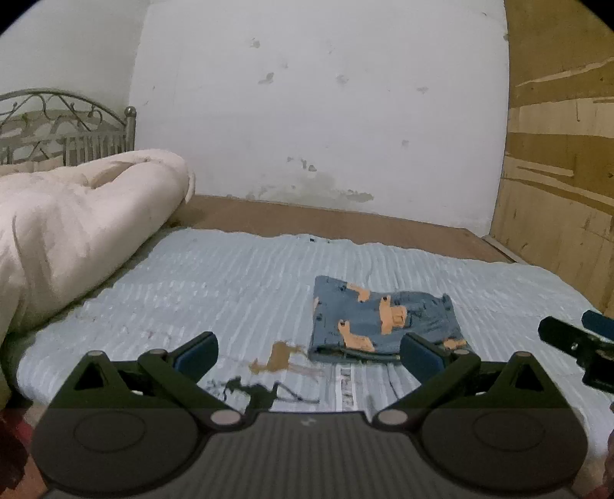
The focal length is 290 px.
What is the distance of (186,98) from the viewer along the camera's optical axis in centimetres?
135.6

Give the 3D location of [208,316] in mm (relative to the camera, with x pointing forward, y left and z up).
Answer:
(391, 148, -71)

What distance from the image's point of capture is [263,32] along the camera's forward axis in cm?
117.4

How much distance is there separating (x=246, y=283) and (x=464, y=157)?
4.612 ft

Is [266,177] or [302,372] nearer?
[302,372]

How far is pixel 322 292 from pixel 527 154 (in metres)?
1.355

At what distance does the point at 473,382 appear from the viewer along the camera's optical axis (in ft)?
0.270

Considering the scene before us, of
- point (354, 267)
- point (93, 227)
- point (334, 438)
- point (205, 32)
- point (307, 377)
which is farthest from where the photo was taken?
point (205, 32)

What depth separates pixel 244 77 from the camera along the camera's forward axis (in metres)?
1.292

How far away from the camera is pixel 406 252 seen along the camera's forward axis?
70.2cm

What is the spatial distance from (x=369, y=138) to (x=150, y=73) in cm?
144.7

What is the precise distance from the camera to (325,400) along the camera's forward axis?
0.855 feet

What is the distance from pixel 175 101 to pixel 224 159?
1.698 ft

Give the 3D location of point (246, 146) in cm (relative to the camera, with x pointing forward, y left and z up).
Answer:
(144.4, 35.6, 65.9)

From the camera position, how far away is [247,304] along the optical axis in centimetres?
43.3

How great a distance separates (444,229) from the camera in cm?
135.2

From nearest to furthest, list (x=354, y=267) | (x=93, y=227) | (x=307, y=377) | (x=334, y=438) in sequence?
1. (x=334, y=438)
2. (x=307, y=377)
3. (x=93, y=227)
4. (x=354, y=267)

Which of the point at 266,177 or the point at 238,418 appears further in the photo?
the point at 266,177

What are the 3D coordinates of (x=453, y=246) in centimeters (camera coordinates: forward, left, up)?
(107.8, -59.0, 8.6)

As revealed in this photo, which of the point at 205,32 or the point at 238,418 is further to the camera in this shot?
the point at 205,32

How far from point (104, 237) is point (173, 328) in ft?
0.794

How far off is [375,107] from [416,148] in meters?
0.304

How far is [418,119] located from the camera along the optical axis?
128.6 centimetres
